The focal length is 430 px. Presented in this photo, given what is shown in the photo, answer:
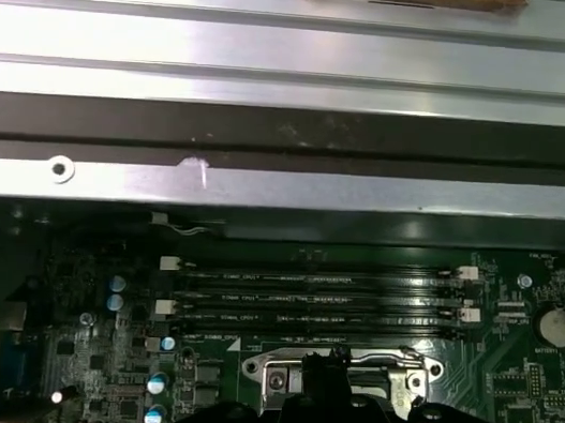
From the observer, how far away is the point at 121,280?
8.34 inches

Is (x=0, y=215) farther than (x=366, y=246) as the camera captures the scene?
No

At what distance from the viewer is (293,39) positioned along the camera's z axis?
0.871 feet

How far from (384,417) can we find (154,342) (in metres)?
0.138

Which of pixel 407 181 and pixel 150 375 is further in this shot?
pixel 150 375

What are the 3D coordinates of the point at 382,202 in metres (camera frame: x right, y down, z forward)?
(0.018, -0.002, 0.078)

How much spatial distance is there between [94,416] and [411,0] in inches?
12.08

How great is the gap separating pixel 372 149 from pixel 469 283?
163 millimetres

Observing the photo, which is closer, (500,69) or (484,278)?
(484,278)

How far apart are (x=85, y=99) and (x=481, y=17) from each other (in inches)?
11.27

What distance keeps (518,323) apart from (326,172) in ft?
0.666

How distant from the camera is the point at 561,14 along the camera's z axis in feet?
0.925

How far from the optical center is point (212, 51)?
0.257 metres

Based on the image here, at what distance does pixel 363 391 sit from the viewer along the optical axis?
208 mm

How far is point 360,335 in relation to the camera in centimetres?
21.9

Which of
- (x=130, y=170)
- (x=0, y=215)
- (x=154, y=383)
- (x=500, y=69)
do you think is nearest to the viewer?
(x=130, y=170)

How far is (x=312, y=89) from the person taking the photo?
257 mm

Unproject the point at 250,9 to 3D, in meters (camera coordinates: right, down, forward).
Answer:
(-0.020, -0.129, 0.268)

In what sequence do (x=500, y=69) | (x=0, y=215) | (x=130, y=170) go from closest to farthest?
1. (x=130, y=170)
2. (x=0, y=215)
3. (x=500, y=69)

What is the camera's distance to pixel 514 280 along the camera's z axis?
23.0 cm

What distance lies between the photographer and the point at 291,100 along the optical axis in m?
0.255

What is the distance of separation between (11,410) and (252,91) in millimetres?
200

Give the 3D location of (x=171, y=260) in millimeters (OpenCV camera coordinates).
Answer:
(-53, 23, 205)
